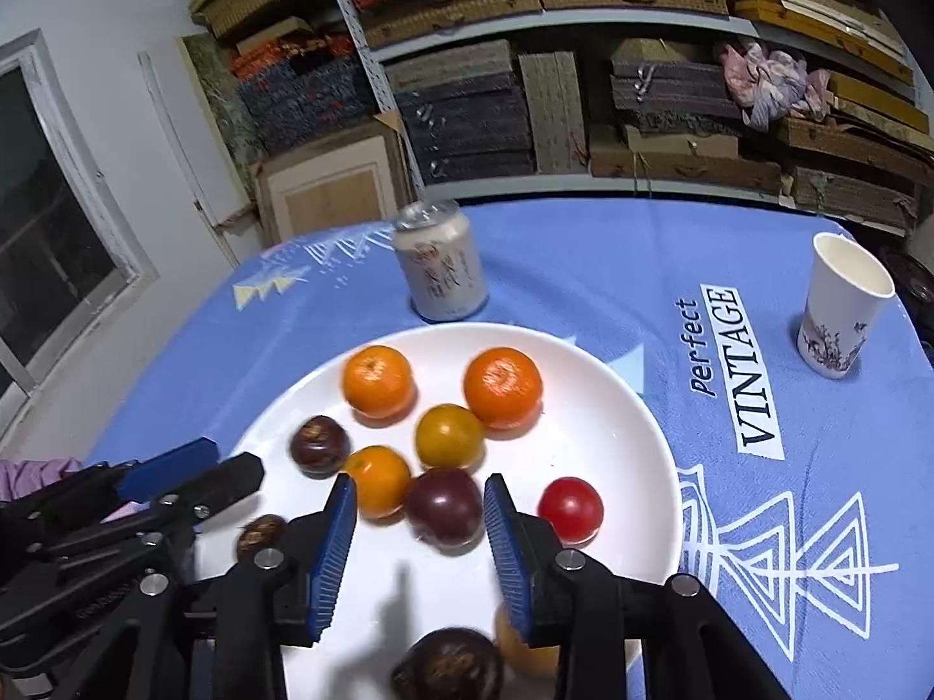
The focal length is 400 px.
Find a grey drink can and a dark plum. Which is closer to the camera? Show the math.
Grey drink can: pixel (441, 264), depth: about 29.2 cm
Dark plum: pixel (444, 506), depth: about 17.1 cm
Comparison: 17.1 < 29.2
Closer: dark plum
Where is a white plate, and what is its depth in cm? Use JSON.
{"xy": [624, 435], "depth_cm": 18.4}
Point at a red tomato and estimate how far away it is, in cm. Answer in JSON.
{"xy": [571, 509], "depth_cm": 16.1}
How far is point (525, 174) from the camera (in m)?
1.108
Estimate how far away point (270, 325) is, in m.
0.423
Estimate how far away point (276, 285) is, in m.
0.492
